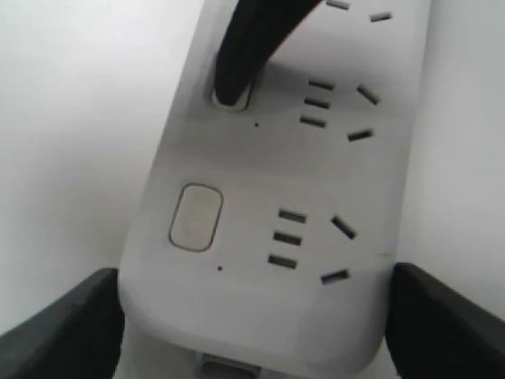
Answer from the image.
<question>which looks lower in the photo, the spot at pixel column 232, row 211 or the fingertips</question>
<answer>the fingertips</answer>
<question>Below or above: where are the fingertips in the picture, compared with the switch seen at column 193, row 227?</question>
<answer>below</answer>
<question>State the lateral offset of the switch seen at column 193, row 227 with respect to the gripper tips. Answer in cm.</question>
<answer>left 1.6</answer>
